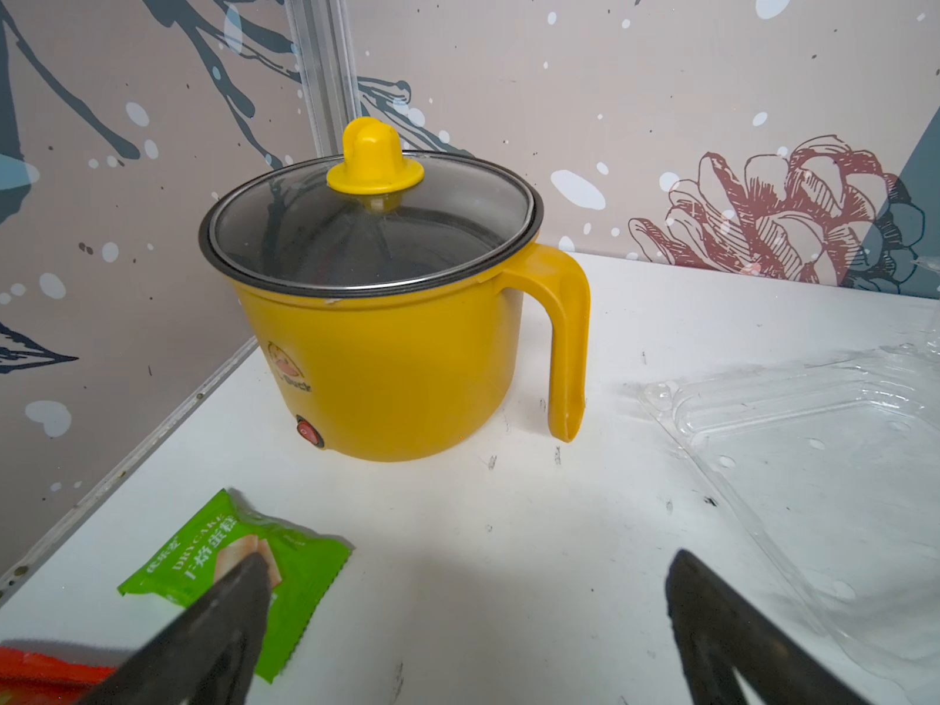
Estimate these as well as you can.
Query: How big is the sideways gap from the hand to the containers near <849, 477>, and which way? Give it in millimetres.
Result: 221 millimetres right
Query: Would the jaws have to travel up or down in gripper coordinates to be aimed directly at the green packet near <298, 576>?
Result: Down
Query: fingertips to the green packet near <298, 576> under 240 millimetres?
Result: Yes
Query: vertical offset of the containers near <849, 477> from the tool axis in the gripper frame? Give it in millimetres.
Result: 78 millimetres down
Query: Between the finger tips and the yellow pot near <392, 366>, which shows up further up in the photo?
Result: The yellow pot near <392, 366>
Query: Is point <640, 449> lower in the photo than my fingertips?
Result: No
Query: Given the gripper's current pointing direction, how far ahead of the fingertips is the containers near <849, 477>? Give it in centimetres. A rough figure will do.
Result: 11 centimetres
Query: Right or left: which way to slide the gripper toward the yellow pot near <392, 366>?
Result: Left
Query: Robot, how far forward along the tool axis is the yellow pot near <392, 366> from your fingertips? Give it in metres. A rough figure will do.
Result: 0.09 metres
